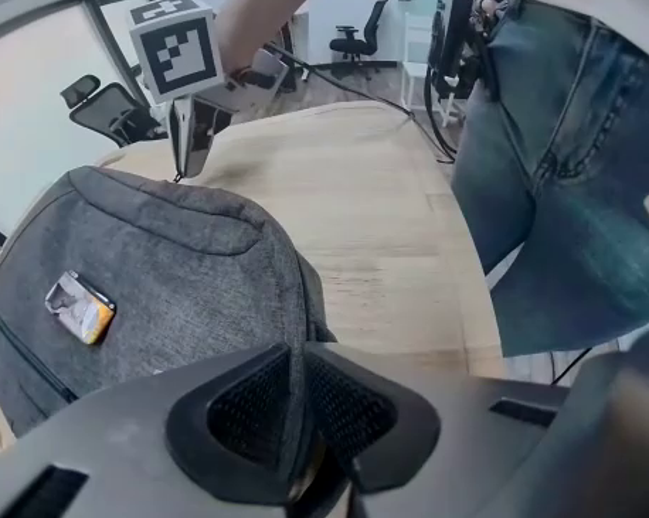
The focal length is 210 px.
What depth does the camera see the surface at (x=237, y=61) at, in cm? 14
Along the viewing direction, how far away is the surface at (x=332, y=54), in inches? 90
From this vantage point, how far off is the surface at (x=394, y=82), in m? 2.17
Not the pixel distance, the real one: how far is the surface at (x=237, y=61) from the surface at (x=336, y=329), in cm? 25
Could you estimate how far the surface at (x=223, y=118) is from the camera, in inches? 8
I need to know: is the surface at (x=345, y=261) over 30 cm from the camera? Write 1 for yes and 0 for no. 0
